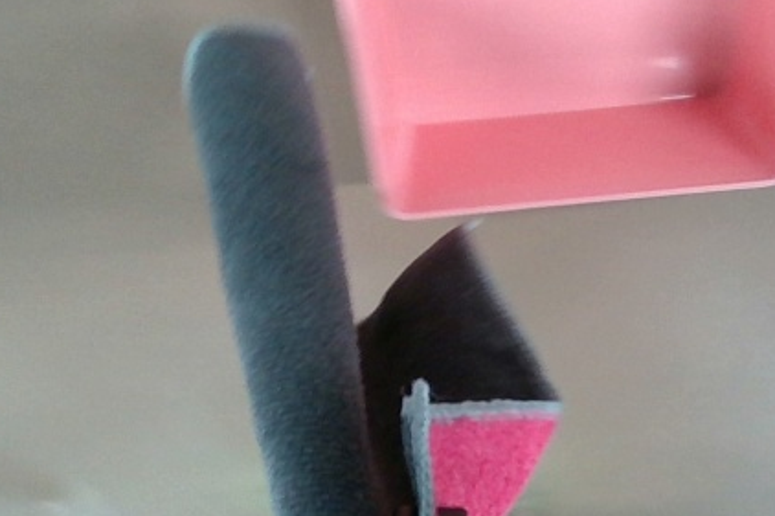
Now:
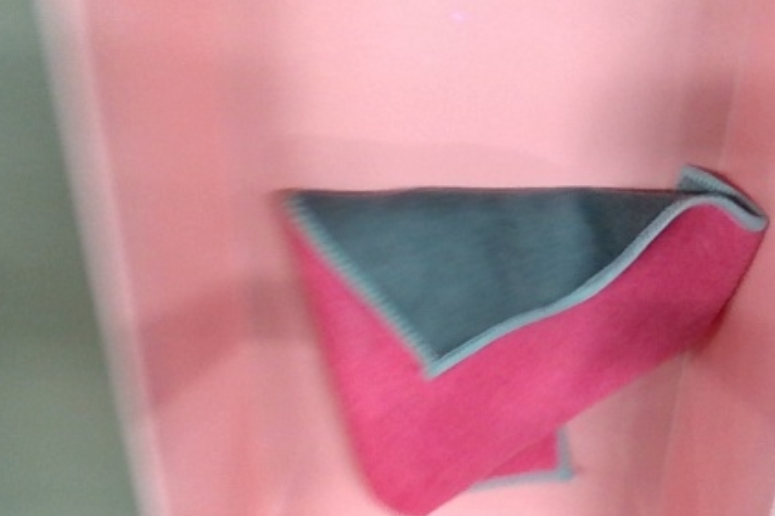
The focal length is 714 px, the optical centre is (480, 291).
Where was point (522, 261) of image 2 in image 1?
out of view
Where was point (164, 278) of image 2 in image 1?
out of view
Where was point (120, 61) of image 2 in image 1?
out of view
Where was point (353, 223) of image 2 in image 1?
out of view
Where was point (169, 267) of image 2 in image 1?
out of view
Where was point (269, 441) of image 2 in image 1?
[395, 46]
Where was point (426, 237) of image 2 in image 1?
out of view
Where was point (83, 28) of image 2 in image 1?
out of view
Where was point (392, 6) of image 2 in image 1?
out of view
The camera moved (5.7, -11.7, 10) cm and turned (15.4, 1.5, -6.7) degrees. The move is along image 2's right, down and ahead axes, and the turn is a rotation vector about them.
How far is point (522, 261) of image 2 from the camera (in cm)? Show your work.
In image 1: out of view, so can't triangulate
Estimated depth ~ 31.7 cm
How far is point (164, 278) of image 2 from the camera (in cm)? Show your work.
In image 1: out of view, so can't triangulate
Estimated depth ~ 26.2 cm
